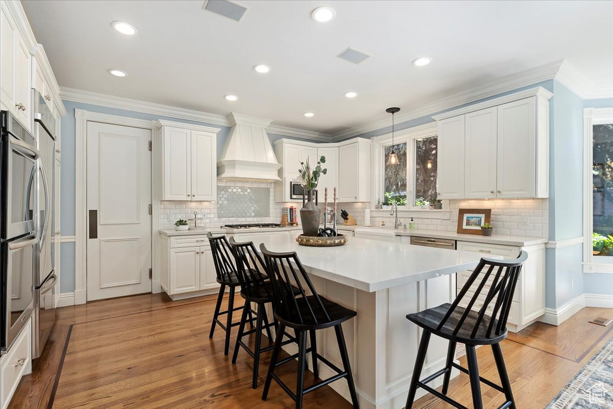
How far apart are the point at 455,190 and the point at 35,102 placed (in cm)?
420

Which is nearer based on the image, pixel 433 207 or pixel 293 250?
pixel 293 250

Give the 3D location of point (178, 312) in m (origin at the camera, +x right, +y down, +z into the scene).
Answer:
(-1.49, 1.27, 3.73)

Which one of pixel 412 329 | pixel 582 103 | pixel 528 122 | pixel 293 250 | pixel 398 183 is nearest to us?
pixel 412 329

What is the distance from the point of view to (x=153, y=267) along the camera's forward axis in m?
4.52

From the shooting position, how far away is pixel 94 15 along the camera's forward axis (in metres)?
2.40

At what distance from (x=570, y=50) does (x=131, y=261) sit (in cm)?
552

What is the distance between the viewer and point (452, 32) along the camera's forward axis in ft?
8.66

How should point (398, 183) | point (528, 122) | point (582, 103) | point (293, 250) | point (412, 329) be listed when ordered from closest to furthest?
point (412, 329), point (293, 250), point (528, 122), point (582, 103), point (398, 183)

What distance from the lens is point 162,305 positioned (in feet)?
13.1

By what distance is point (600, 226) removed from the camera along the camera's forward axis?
395 centimetres

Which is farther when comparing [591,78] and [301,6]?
[591,78]

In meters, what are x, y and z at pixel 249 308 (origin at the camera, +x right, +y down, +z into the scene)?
(-0.47, 0.87, 2.66)

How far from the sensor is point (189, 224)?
480 cm

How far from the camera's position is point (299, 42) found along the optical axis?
2801mm

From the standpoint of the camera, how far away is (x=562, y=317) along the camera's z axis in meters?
3.39

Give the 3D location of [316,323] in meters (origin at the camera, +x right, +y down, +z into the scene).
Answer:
(0.05, 0.64, 1.71)

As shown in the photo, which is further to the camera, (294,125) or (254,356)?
(294,125)

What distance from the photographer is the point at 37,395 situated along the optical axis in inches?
83.4

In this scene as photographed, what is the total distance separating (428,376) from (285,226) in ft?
11.7

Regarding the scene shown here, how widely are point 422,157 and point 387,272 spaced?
3.60 metres

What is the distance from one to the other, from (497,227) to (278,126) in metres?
3.70

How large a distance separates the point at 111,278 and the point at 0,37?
10.8 ft
